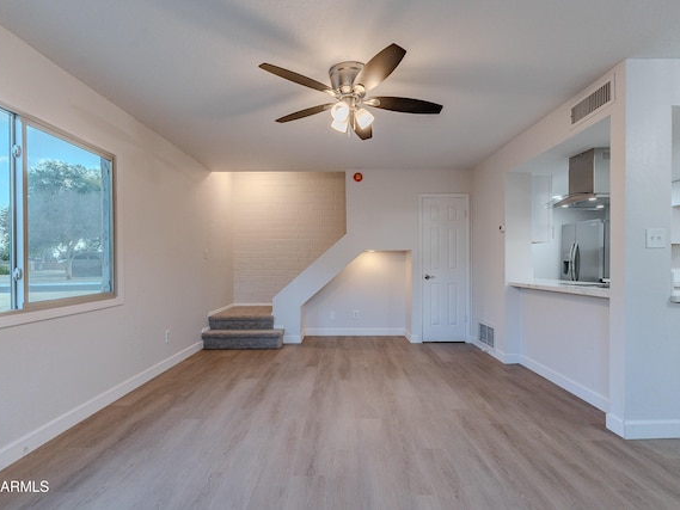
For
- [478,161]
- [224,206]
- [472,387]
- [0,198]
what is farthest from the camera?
[224,206]

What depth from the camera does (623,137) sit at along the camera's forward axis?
222 centimetres

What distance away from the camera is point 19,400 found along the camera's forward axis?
6.73 ft

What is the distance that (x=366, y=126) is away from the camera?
244 centimetres

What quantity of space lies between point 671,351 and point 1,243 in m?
4.39

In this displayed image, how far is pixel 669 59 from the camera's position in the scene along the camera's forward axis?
2202 mm

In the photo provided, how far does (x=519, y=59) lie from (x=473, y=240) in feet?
9.61

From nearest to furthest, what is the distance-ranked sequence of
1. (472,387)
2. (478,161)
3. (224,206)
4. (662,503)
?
(662,503) < (472,387) < (478,161) < (224,206)

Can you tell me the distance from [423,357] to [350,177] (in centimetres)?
268

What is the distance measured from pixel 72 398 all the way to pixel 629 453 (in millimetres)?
3781

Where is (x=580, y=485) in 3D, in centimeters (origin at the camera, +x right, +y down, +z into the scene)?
(128, 123, 174)

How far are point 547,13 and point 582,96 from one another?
114 centimetres

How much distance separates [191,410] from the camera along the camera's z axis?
2693 mm

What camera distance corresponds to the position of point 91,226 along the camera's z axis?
2.76 meters

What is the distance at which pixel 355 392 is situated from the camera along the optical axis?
3037mm

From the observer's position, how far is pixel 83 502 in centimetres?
166

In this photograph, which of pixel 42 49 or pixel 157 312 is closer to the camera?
pixel 42 49

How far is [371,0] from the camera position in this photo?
1699 mm

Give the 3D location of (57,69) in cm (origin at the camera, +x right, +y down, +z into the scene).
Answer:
(-197, -129, 234)

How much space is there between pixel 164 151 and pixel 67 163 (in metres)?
1.23

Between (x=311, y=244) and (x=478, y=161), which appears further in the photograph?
(x=311, y=244)

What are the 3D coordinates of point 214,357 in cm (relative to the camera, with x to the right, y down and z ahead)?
(-157, 129, 418)

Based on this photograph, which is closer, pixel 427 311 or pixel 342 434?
pixel 342 434
